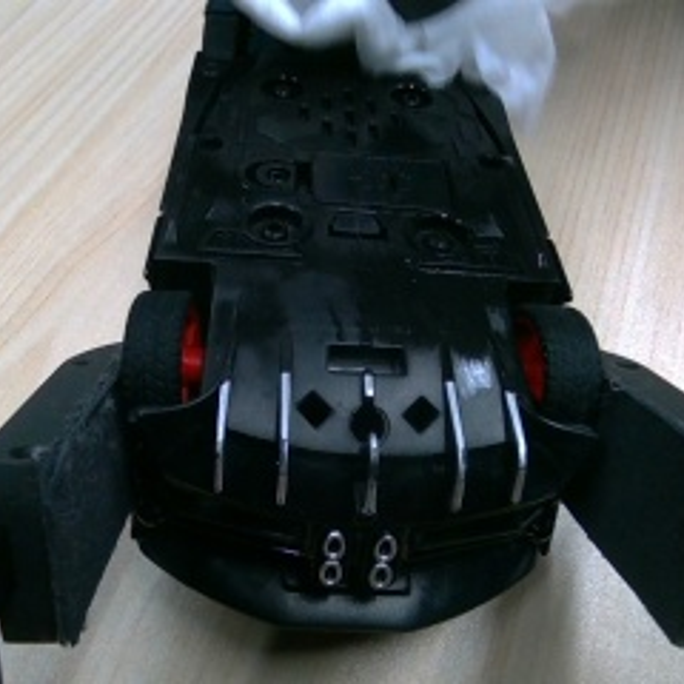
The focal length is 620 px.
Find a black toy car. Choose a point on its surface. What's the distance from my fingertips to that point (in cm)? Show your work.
Where the fingertips would meet: pixel (346, 377), depth ≈ 11.2 cm
Black toy car: pixel (360, 374), depth ≈ 7.4 cm
Ahead = object depth − fingertip depth = 7.4 − 11.2 = -3.8 cm
Right of the fingertips ≈ -0.2 cm
Down from the fingertips ≈ -0.3 cm
Distance = √(ahead² + right² + down²) = √((-3.8)² + (-0.2)² + (-0.3)²) = 3.8 cm
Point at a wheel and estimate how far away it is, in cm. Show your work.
Pixel: (554, 332)
Edge pixels: (552, 305), (568, 421)
Apparent span = √((568 − 552)² + (421 − 305)²) = 117 px
Actual span ≈ 1.5 cm
Distance = focal length × actual span ÷ apparent span = 620 × 1.5 ÷ 117 = 7.9 cm
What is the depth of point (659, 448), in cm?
7.0
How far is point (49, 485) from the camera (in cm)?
6.3
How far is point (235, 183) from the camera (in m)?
0.094
